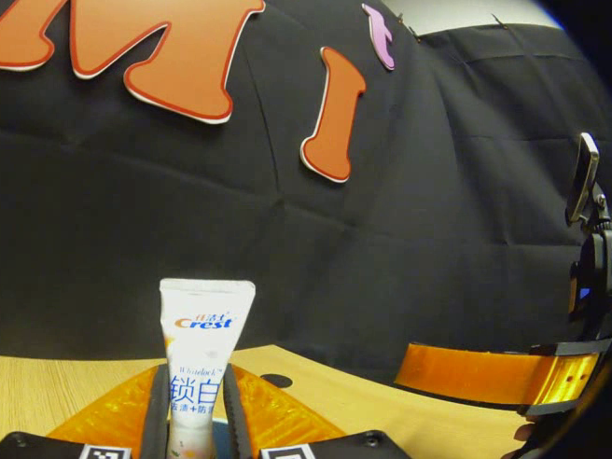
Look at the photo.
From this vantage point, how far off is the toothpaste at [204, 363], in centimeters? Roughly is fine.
11cm.
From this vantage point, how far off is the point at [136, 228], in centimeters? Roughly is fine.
32cm.
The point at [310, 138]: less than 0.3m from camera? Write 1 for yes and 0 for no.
0
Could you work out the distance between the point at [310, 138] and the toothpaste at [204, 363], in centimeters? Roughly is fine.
50cm.
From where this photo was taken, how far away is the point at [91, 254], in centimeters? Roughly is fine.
28cm.
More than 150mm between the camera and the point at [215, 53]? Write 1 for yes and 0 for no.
1
